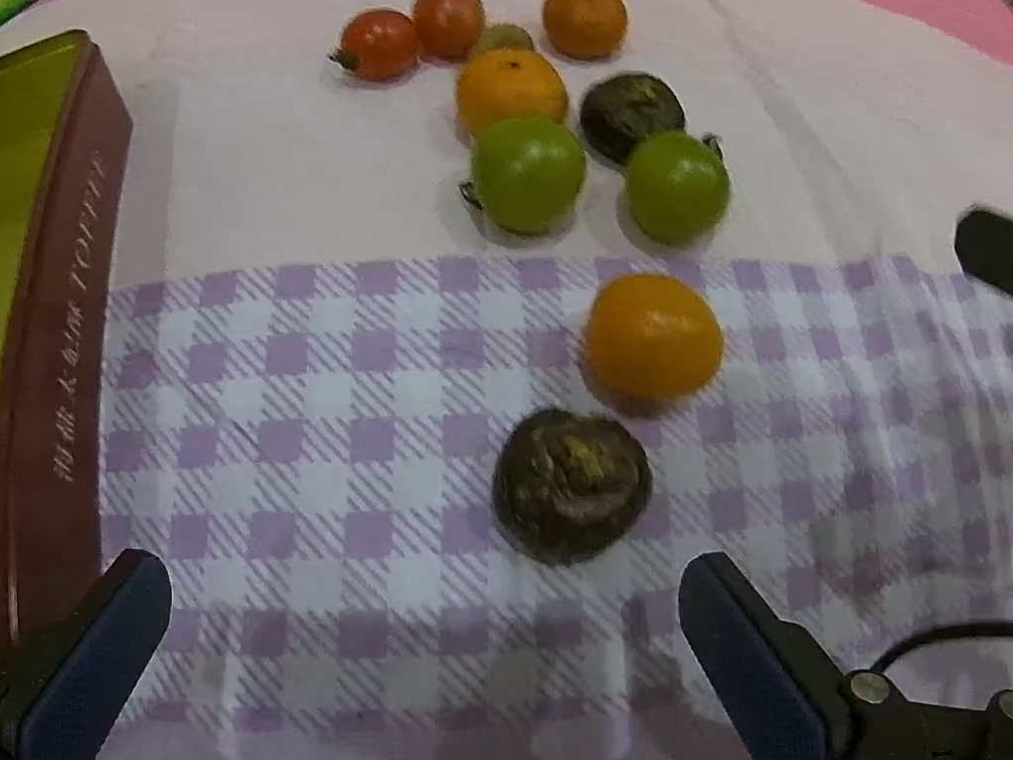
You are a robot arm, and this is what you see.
What's the dark wrinkly fruit @ (571, 483)'s width? Tell me briefly.

roughly 3.8 cm

How far are the dark wrinkly fruit @ (571, 483) and the desk @ (382, 339) from each other? Tell me briefly.

Looks like 7.1 cm.

What is the distance between the camera and the dark wrinkly fruit @ (571, 483)? Tell me briefly.

That's 13.9 cm.

